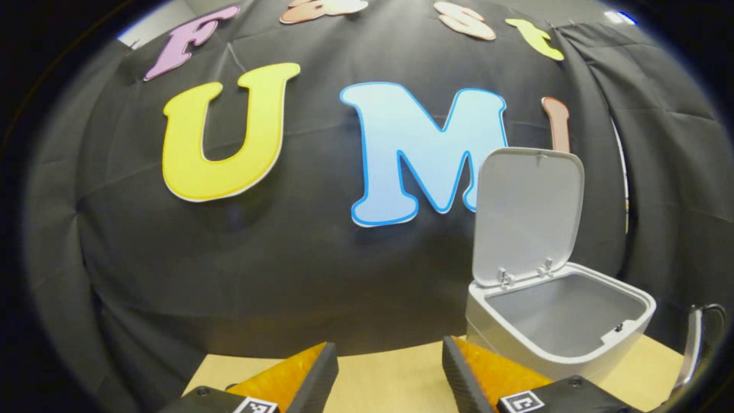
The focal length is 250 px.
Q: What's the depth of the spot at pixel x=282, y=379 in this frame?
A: It's 7.8 centimeters away.
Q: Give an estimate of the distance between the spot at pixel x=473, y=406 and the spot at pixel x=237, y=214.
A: Close to 46.4 centimeters.
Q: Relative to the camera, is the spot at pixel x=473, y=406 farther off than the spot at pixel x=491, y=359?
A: no
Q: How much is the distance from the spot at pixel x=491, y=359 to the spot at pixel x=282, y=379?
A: I get 10.2 centimeters.
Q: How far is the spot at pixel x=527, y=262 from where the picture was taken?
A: 30.3 centimeters.
